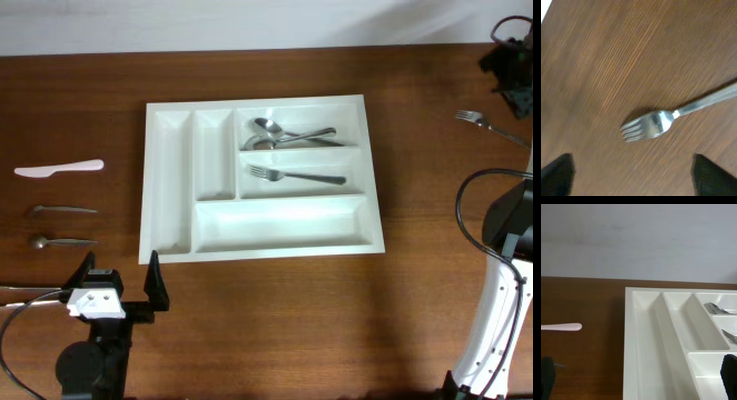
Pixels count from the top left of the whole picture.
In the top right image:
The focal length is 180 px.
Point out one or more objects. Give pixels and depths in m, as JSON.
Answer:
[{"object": "fork", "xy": [697, 106], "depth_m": 0.200}]

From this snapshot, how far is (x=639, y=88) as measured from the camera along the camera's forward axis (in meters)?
0.21

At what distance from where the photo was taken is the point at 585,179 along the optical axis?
9.58 inches

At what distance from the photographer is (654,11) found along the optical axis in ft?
0.67

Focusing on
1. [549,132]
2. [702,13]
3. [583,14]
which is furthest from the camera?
[549,132]

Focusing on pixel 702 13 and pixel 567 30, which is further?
pixel 567 30

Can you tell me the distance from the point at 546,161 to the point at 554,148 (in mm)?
27

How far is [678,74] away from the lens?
203 mm

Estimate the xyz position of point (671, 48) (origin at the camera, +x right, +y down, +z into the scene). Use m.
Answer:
(0.037, -0.057, 0.203)

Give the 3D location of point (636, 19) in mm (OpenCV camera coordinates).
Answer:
(-3, -93, 209)

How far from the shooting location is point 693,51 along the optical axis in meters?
0.20

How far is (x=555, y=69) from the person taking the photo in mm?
239

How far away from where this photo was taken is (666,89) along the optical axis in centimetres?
20.8

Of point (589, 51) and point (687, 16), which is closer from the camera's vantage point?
point (687, 16)

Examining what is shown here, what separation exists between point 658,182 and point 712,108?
0.11m

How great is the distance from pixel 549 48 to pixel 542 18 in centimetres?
4.2

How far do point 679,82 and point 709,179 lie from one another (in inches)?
5.50

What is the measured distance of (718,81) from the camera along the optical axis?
195mm
